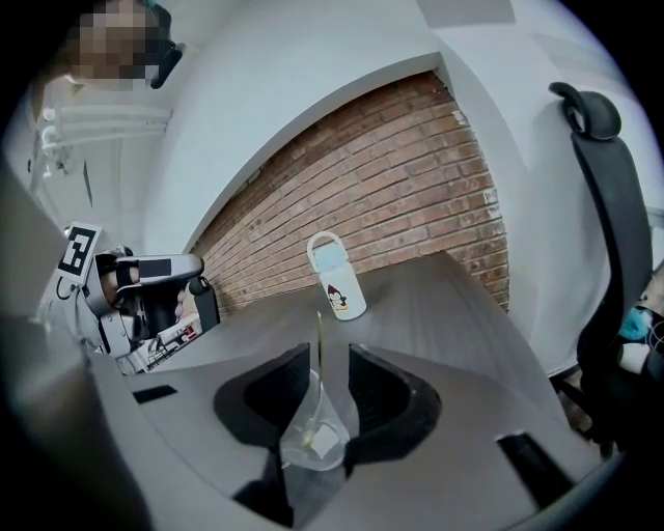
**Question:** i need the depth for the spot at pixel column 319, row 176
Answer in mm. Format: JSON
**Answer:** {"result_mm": 609}

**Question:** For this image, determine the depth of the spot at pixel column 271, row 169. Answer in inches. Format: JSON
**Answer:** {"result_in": 26.8}

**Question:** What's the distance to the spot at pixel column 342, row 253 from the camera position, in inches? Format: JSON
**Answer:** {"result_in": 14.2}

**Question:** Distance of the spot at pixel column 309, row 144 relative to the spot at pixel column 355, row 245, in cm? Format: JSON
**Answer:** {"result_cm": 48.4}

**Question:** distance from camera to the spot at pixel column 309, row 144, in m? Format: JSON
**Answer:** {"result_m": 0.572}

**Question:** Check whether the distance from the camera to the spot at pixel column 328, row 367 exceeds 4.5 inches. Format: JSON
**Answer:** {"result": true}

